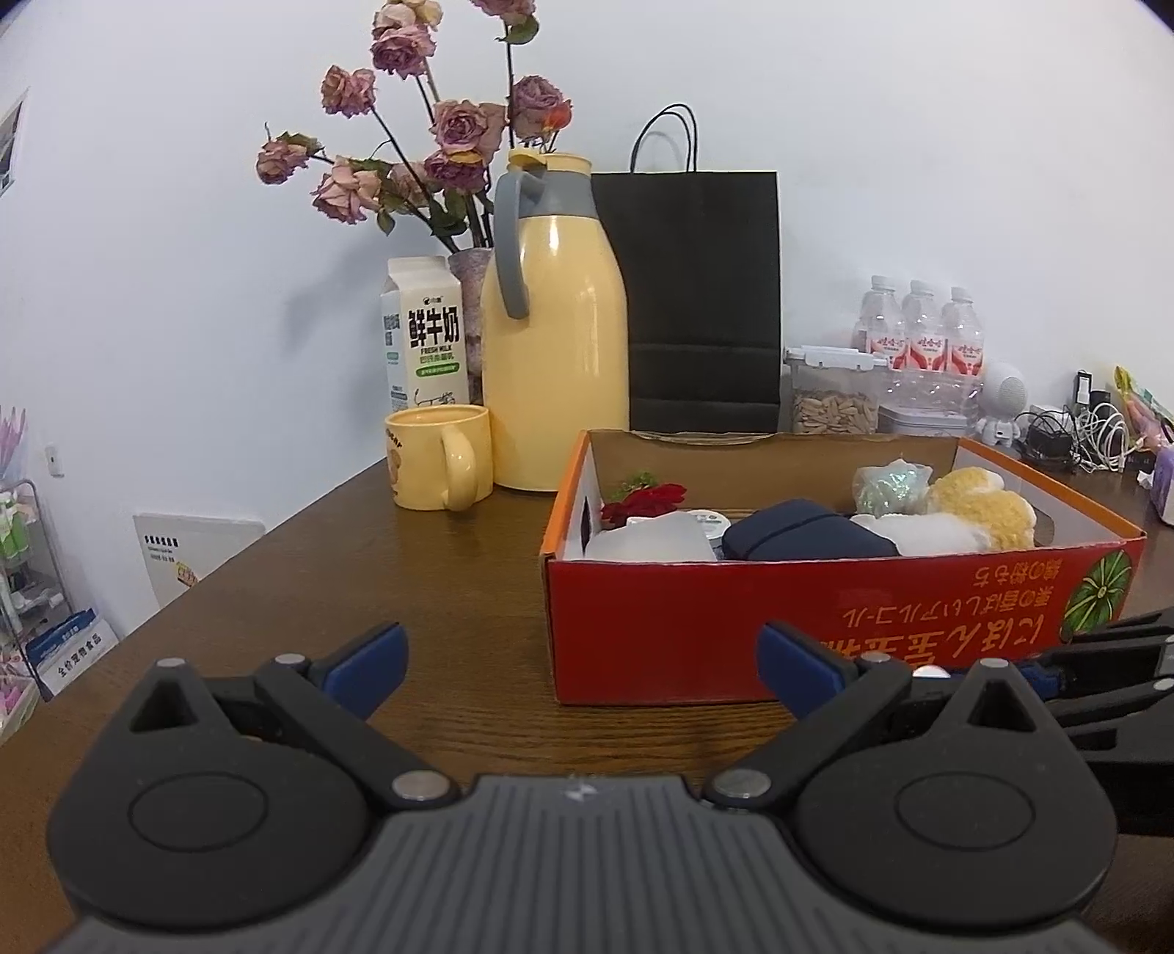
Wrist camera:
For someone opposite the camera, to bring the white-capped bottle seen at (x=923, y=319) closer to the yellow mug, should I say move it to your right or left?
right

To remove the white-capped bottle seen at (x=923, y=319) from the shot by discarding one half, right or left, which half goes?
right

